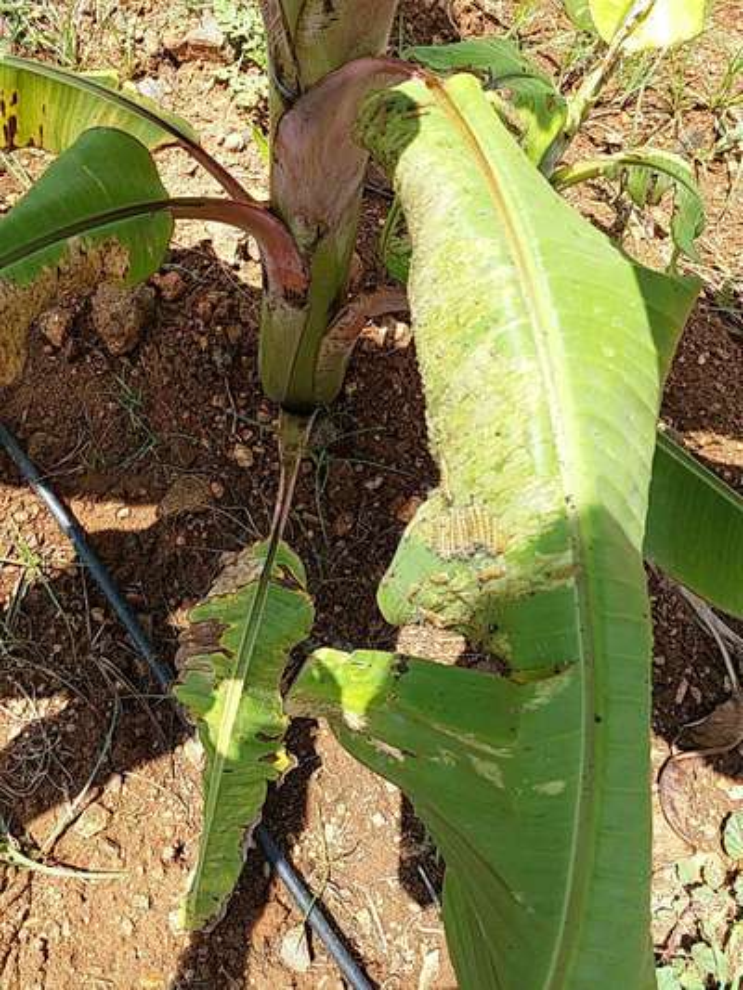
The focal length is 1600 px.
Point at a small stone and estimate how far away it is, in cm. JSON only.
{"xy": [121, 316], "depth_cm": 158.4}
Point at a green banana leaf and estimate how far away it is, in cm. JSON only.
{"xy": [537, 522], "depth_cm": 100.5}
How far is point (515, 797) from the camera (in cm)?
97.6
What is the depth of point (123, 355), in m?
1.62
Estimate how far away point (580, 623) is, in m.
0.98
